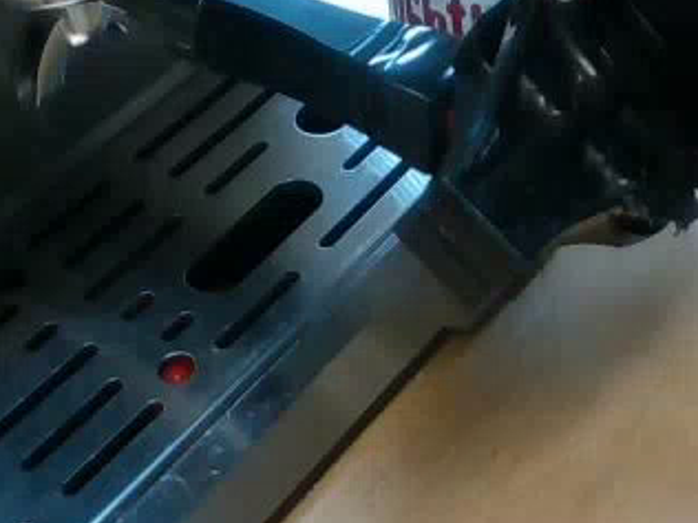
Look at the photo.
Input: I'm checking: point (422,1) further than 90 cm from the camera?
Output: no
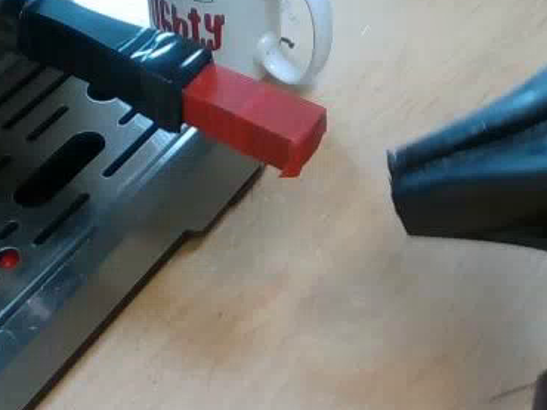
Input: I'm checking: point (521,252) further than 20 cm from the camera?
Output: yes
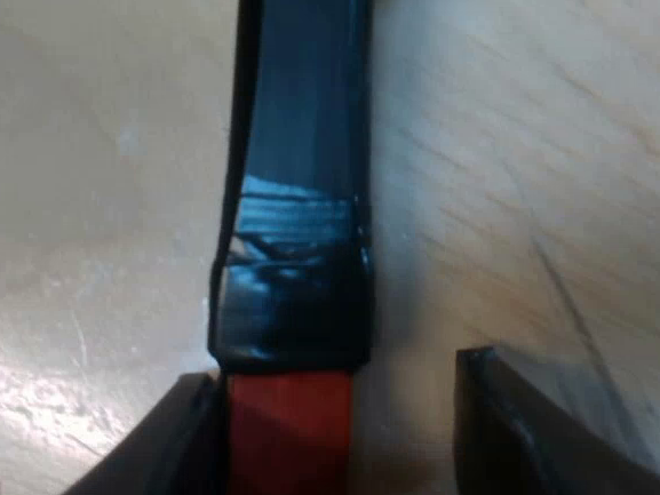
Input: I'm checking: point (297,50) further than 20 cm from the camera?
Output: no
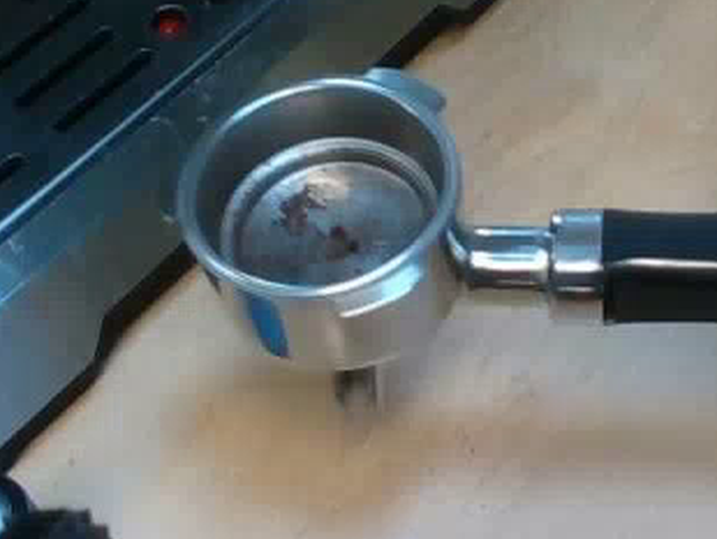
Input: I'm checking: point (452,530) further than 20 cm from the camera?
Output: yes
